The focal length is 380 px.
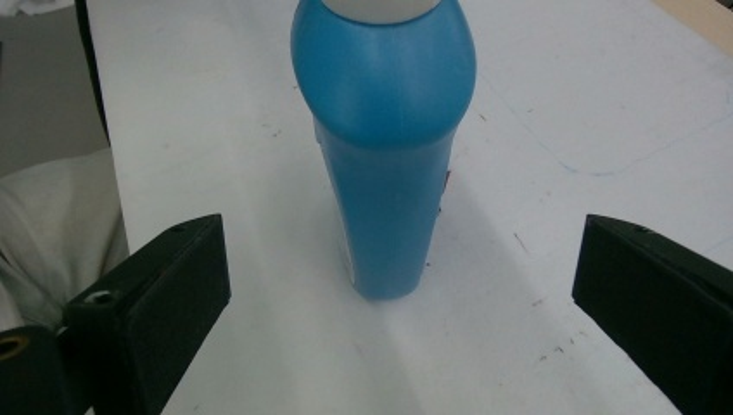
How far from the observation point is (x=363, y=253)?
0.165 metres

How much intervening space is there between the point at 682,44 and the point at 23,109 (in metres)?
1.653

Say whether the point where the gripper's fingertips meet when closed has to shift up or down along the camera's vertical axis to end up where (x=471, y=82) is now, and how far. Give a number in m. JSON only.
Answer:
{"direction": "up", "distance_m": 0.040}

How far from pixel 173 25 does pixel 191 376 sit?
0.323m

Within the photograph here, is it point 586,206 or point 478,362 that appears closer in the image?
point 478,362

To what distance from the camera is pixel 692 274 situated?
0.219 ft

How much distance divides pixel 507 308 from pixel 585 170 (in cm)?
12.3

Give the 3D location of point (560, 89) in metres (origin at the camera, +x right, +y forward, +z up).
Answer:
(0.161, 0.309, 0.097)

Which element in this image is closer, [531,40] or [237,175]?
[237,175]

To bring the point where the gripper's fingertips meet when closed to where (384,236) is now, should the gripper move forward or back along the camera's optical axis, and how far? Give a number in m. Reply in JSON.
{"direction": "forward", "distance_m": 0.035}

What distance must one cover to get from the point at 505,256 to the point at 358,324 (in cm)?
10.3

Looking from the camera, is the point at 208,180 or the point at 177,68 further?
the point at 177,68

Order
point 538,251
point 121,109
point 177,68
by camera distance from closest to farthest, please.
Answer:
point 538,251, point 121,109, point 177,68

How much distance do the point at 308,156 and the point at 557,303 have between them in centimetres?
19.5

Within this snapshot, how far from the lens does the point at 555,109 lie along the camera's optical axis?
299mm

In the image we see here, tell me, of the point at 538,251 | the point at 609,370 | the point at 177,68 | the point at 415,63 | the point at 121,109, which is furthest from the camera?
the point at 177,68

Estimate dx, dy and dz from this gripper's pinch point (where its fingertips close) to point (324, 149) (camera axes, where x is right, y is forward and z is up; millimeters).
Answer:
(-22, 3, 24)

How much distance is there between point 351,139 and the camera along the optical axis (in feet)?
0.321

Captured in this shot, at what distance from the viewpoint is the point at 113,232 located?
422 mm

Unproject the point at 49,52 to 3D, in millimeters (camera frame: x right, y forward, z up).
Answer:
(-1134, 1338, 553)

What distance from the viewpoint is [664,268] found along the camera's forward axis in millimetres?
70

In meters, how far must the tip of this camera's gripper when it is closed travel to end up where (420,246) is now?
0.056

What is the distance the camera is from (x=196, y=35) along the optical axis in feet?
1.161

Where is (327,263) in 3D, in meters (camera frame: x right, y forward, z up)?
(-0.025, 0.243, -0.037)

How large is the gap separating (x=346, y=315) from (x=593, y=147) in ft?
0.720

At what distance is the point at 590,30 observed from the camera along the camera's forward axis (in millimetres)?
342

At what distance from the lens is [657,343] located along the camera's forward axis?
73 millimetres
